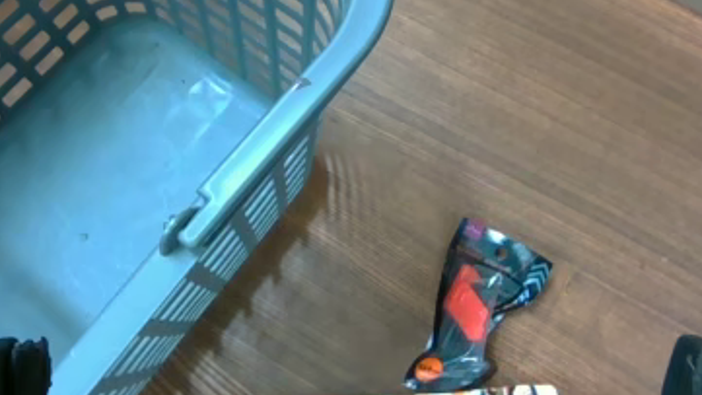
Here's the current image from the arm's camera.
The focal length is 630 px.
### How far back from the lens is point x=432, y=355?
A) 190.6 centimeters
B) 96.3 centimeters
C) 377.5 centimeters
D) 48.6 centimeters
D) 48.6 centimeters

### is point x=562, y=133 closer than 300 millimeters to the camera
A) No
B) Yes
A) No

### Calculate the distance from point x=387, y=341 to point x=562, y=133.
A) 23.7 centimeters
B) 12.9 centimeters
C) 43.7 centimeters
A) 23.7 centimeters

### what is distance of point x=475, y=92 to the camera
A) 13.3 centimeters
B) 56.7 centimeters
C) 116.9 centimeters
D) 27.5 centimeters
B) 56.7 centimeters

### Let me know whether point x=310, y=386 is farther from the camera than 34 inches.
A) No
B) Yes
A) No

